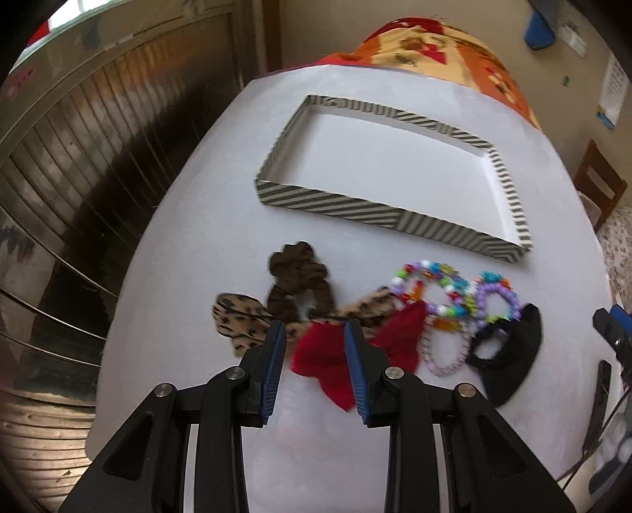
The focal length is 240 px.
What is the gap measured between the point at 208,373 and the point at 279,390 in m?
0.06

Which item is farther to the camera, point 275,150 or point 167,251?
point 275,150

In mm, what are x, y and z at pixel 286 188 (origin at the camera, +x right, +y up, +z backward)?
(-29, 75, -230)

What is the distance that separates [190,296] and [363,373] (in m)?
0.19

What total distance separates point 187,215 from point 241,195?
0.07 meters

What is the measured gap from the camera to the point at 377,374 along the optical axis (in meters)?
0.08

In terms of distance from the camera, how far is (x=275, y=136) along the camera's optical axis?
0.32 metres

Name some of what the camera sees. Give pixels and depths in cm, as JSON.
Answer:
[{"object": "red fabric bow", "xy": [332, 355], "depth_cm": 16.4}, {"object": "shallow striped cardboard tray", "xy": [328, 201], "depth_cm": 23.3}, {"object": "white-covered table", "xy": [190, 257], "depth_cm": 23.0}]

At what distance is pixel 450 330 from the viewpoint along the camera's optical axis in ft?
0.66

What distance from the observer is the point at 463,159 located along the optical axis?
0.32 metres

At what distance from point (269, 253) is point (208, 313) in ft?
0.27

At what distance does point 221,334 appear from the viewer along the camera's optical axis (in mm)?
179

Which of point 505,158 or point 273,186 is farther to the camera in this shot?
point 505,158

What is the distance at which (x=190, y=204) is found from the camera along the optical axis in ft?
0.85

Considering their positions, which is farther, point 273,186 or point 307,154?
point 307,154

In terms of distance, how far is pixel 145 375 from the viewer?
0.568 feet

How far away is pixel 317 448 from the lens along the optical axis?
156 millimetres

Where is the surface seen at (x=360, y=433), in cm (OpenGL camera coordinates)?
(3.6, -13.8, -16.2)
